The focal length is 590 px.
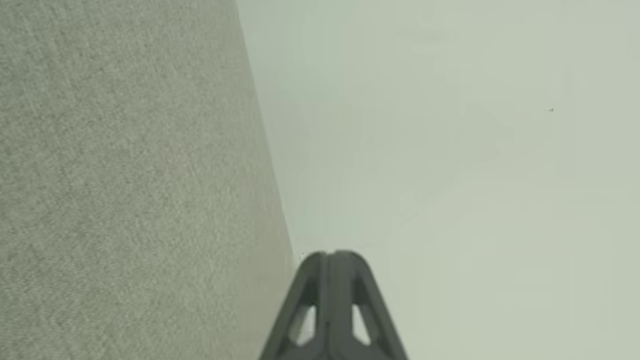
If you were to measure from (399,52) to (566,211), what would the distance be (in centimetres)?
23.9

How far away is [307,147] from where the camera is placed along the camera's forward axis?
0.623 metres

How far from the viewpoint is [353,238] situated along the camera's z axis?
2.181 feet

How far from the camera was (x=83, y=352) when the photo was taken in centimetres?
16.8

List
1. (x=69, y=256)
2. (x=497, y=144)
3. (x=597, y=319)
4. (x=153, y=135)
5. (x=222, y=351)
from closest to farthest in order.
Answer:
(x=69, y=256)
(x=153, y=135)
(x=222, y=351)
(x=497, y=144)
(x=597, y=319)

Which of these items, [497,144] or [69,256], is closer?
[69,256]

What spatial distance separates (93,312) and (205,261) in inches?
3.13

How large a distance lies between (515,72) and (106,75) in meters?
0.446

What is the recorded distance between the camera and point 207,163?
0.261 meters

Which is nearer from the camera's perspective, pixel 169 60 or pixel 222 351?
pixel 169 60

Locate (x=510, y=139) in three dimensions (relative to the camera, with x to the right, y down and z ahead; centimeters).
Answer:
(18.7, -3.9, 58.1)

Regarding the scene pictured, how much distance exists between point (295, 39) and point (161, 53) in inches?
14.14

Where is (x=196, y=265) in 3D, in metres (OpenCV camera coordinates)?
(-0.051, 0.036, 0.240)

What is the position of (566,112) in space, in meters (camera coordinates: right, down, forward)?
(0.231, -0.064, 0.557)

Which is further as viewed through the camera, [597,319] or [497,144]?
[597,319]

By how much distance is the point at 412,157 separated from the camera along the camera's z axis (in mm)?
610

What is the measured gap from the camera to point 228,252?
10.89 inches

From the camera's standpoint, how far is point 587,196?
1.935 feet

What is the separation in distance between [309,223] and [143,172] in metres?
0.470

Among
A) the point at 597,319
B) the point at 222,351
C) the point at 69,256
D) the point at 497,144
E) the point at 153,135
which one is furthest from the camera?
the point at 597,319

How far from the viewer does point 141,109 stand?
206 mm

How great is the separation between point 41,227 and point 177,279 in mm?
76

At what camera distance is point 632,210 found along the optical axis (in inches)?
22.99
